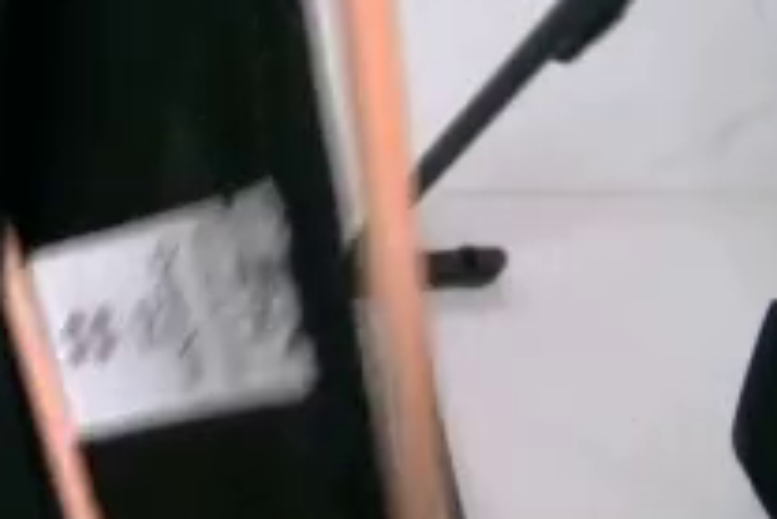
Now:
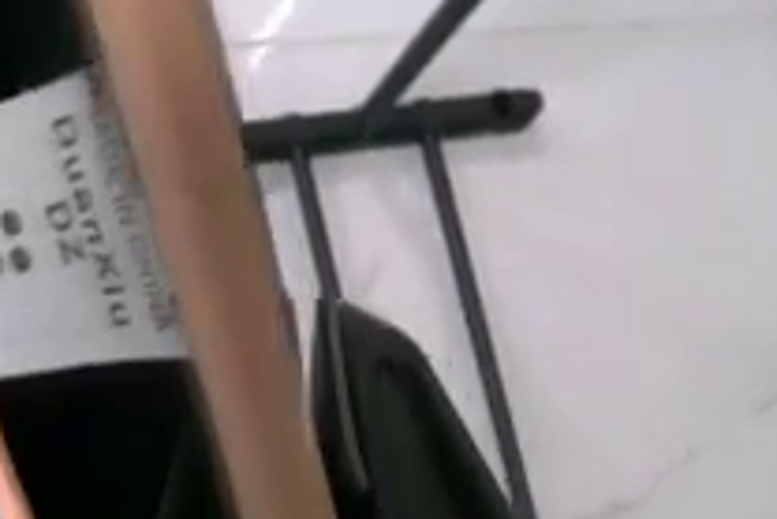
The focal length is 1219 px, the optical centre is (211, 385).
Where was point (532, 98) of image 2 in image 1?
[497, 256]
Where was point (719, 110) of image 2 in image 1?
[670, 274]
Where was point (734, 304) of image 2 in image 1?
[686, 457]
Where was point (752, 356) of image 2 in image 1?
[704, 508]
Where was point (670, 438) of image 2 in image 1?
out of view
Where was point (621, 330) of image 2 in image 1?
[579, 478]
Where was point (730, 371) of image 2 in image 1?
out of view
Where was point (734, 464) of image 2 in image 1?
out of view
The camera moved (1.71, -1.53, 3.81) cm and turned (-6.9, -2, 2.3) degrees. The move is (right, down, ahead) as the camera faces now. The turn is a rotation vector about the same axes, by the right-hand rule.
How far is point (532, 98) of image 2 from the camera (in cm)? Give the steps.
Same point in image 1: (497, 256)
Lens distortion: small
Corrected for the turn = (497, 256) rotated by (6.9, 2, -2.3) degrees = (540, 90)
Disparity in x = 540 − 532 = 8 px, too small to triangulate
Estimated depth ≈ 125.2 cm
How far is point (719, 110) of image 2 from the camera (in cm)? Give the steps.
Same point in image 1: (670, 274)
Lens distortion: small
Corrected for the turn = (670, 274) rotated by (6.9, 2, -2.3) degrees = (721, 101)
Disparity in y = 101 − 110 = -9 px, too small to triangulate
Estimated depth ≈ 133.6 cm
